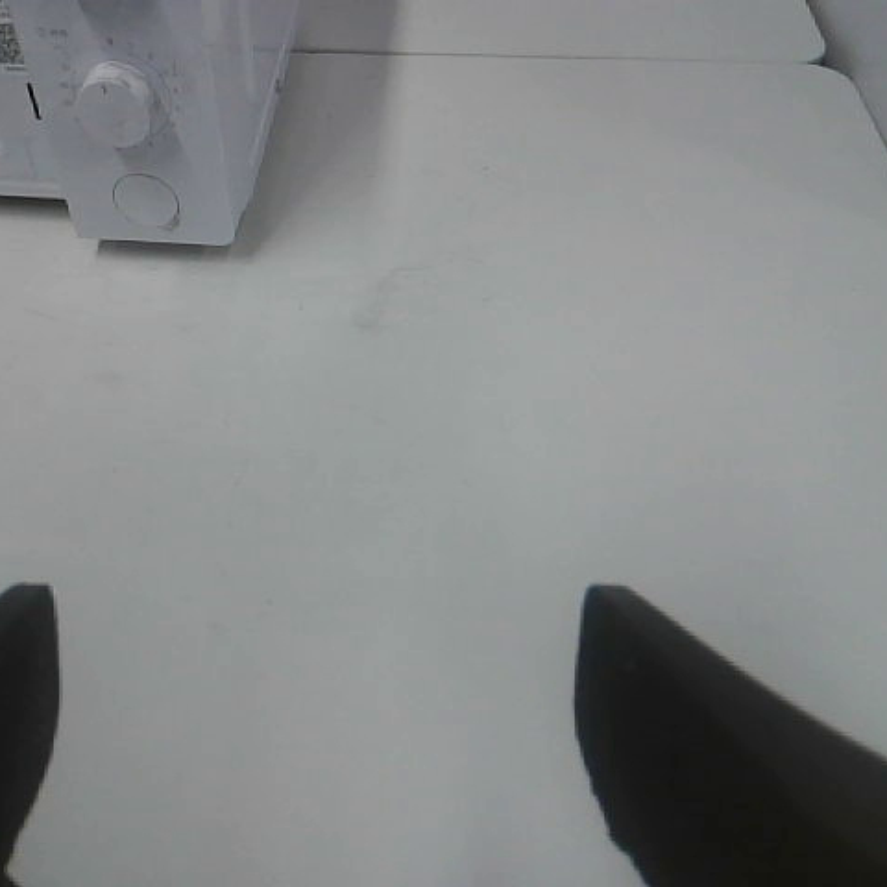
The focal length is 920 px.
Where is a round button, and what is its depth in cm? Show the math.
Pixel: (145, 198)
Edges: (112, 194), (178, 206)
Apparent size = sqrt((178 - 112)^2 + (206 - 194)^2) = 67 px
True size: about 3.6 cm
Distance from the camera = focal length * true size / apparent size = 920 * 3.6 / 67 = 49.4 cm
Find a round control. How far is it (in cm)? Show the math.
Pixel: (121, 111)
Edges: (90, 134), (147, 76)
Apparent size = sqrt((147 - 90)^2 + (134 - 76)^2) = 81 px
True size: about 4.0 cm
Distance from the camera = focal length * true size / apparent size = 920 * 4.0 / 81 = 45.4 cm
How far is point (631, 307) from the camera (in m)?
0.504
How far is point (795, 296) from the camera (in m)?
0.505
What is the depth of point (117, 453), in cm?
44.7
